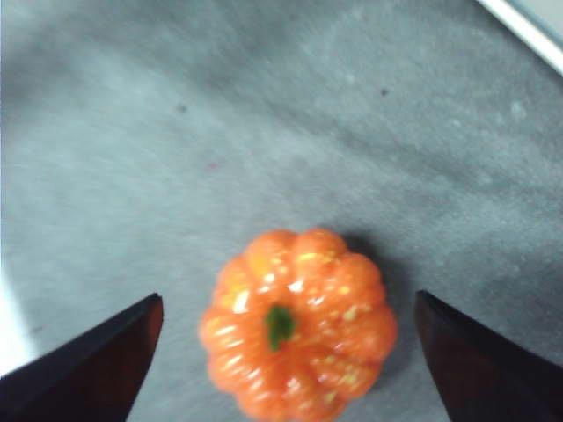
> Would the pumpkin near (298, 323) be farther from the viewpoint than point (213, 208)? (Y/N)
N
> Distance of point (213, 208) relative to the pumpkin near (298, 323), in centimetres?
10 cm
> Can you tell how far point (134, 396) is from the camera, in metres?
0.11 m
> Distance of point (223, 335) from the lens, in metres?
0.16 m
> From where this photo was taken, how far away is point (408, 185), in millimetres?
210 mm
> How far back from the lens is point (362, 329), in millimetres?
152 mm
